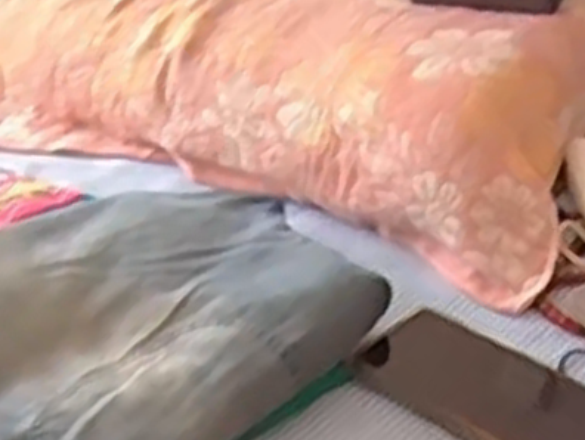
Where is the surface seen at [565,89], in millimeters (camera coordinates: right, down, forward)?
(218, -105, 898)

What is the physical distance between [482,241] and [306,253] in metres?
0.14

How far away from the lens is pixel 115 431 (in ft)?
2.08

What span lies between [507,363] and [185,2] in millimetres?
499

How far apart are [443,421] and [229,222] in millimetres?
212

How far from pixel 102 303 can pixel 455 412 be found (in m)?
0.23

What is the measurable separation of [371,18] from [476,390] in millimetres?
386

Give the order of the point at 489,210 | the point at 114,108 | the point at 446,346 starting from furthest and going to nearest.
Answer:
the point at 114,108, the point at 489,210, the point at 446,346

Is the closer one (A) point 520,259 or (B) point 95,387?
(B) point 95,387

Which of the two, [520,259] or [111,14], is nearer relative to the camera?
[520,259]

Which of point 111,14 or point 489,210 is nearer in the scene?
point 489,210

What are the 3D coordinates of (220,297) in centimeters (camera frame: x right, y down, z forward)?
(-4.5, 4.9, 71.6)

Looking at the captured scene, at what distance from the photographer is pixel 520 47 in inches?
34.54

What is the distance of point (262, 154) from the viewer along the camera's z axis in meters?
0.91

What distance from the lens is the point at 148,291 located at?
0.73 m

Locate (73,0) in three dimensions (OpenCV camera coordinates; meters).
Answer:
(-0.211, -0.211, 1.089)

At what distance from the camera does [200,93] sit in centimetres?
94.6

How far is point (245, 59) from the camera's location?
37.57 inches

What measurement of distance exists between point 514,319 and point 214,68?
1.119ft

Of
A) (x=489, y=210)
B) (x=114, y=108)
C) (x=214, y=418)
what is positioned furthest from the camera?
(x=114, y=108)

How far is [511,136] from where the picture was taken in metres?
0.84

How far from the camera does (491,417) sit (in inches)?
26.50

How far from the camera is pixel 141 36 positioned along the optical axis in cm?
102.1
